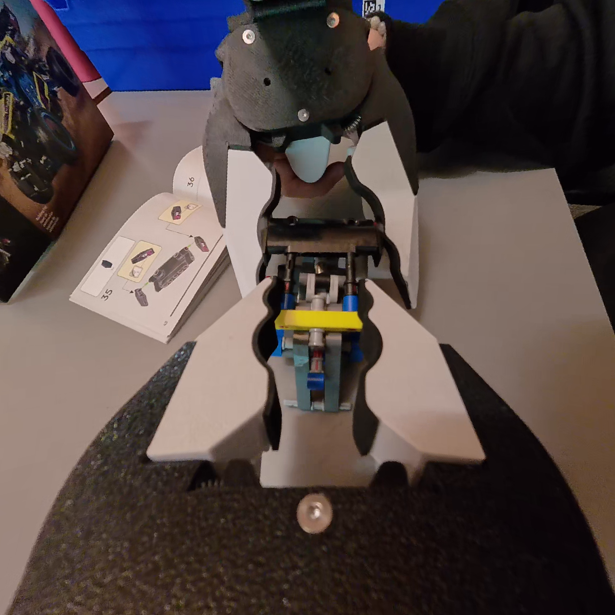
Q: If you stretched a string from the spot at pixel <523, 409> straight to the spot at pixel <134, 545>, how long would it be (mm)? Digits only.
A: 188
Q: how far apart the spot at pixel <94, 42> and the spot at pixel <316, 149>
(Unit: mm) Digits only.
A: 454
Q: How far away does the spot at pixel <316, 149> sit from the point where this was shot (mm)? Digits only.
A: 173
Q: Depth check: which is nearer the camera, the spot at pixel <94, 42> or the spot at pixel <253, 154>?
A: spot at pixel <253, 154>
